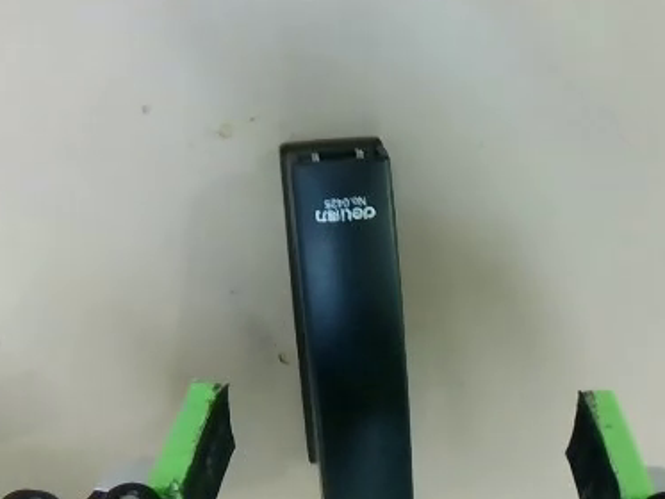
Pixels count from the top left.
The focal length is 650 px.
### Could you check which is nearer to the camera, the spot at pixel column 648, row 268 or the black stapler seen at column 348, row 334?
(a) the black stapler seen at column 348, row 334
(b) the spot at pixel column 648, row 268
a

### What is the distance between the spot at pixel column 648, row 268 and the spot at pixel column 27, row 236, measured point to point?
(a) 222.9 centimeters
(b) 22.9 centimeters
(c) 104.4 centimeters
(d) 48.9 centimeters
b

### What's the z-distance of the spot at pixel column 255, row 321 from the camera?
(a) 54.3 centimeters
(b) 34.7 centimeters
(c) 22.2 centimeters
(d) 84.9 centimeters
c

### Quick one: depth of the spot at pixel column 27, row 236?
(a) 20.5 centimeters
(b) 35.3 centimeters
a

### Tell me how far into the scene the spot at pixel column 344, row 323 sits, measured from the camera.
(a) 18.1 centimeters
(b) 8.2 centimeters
a

